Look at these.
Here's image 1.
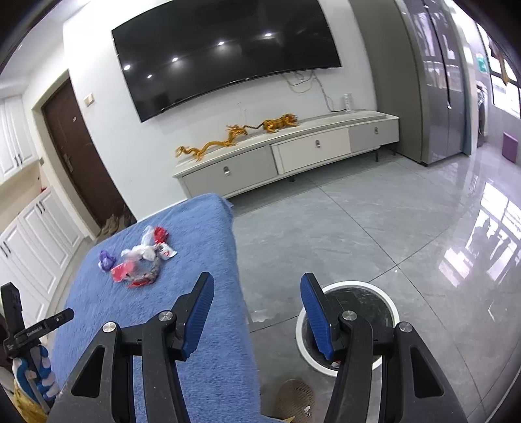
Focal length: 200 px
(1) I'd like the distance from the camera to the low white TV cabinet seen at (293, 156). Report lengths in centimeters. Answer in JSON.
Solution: {"result_cm": 127.1}
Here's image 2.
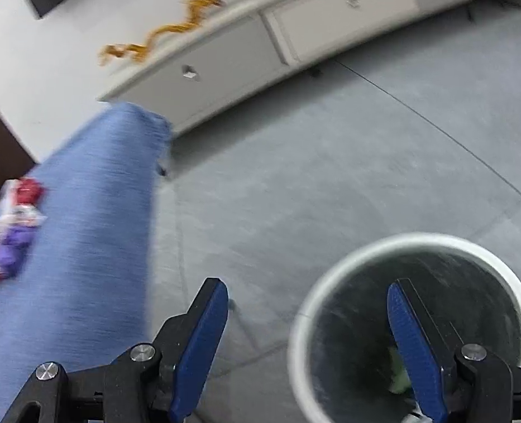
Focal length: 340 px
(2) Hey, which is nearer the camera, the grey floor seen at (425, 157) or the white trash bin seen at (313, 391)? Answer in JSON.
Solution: {"result": "white trash bin"}
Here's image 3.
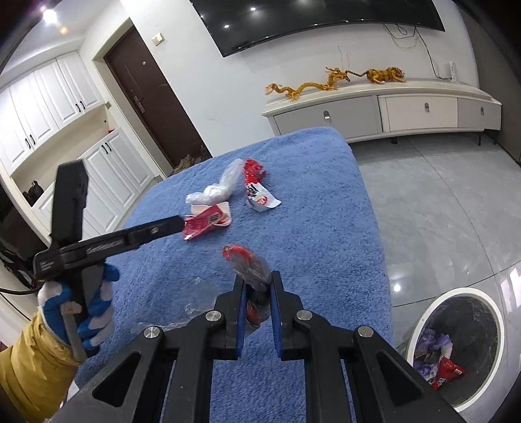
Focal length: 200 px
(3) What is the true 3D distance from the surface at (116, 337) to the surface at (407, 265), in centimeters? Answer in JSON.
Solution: {"result_cm": 80.4}
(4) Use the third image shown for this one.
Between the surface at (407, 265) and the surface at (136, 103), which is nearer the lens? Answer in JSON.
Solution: {"result": "surface at (407, 265)"}
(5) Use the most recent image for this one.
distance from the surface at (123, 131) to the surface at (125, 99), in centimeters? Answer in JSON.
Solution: {"result_cm": 42.2}
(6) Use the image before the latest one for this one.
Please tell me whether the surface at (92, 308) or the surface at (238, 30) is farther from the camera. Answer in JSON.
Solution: {"result": "surface at (238, 30)"}
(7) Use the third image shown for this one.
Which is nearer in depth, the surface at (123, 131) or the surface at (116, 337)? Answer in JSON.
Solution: {"result": "surface at (116, 337)"}
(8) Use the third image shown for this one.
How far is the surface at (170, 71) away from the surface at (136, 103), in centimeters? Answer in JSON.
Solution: {"result_cm": 114.5}
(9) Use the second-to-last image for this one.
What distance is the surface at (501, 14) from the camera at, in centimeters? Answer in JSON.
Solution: {"result_cm": 110.2}
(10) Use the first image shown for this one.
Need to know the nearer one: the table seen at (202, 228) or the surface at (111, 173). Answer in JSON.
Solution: {"result": "table seen at (202, 228)"}
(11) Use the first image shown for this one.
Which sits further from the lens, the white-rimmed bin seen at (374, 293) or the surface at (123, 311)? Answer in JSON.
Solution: {"result": "white-rimmed bin seen at (374, 293)"}
